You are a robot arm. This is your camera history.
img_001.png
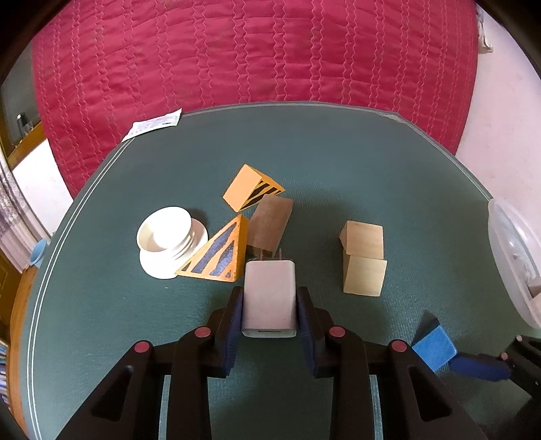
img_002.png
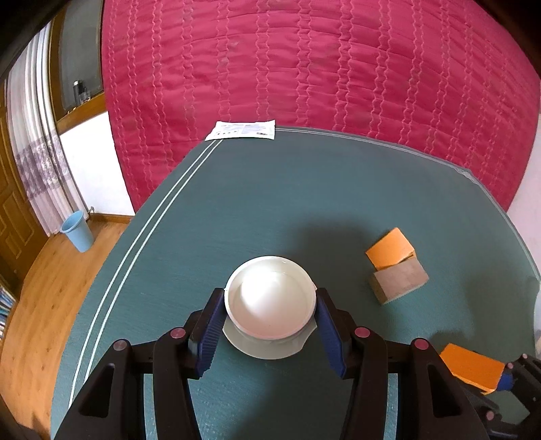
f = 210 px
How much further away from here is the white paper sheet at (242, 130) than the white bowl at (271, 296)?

Roughly 30.2 centimeters.

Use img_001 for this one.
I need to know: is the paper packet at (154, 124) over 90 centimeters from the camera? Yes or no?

No.

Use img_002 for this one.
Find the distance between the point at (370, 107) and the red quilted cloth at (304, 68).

Roughly 19.5 centimeters.

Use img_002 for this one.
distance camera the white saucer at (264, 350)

Roughly 11.1 centimeters.

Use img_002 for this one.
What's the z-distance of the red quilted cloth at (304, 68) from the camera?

Roughly 37.6 centimeters.

